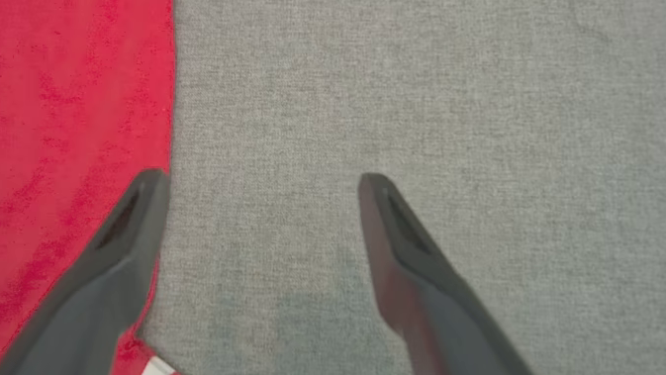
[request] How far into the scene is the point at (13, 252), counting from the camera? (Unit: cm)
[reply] Around 20.2 cm.
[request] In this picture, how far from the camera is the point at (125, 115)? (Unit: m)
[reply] 0.216 m or so.
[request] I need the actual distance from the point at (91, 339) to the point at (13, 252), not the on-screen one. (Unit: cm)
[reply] I get 17.2 cm.
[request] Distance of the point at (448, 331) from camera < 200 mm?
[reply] Yes
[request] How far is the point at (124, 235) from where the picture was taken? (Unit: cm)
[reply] It's 8.2 cm away.
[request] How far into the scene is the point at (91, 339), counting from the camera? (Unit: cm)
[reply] That's 6.9 cm.
